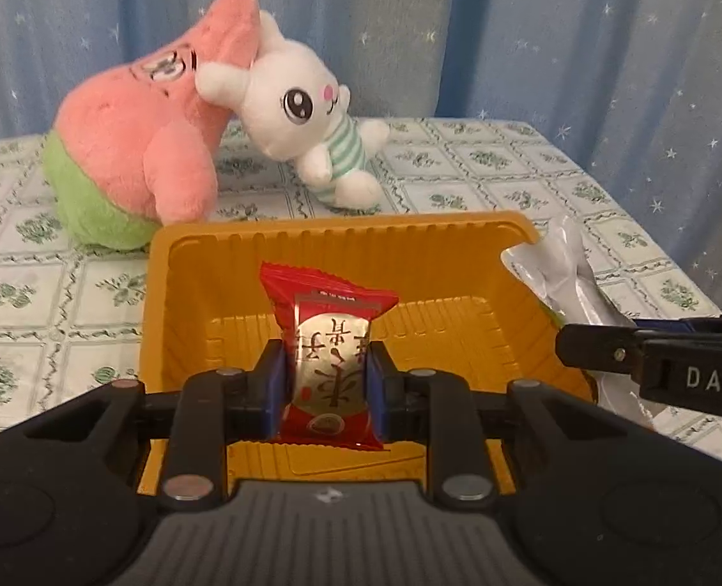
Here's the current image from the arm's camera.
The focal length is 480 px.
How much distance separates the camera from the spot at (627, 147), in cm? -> It's about 74.4 centimetres away.
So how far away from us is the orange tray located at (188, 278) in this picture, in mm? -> The depth is 295 millimetres.
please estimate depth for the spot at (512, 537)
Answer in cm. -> Looks like 5.5 centimetres.
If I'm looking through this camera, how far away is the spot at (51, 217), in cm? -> Its depth is about 37.9 centimetres.
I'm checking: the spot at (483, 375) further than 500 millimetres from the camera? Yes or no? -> No
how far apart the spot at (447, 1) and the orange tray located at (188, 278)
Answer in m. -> About 0.463 metres apart.
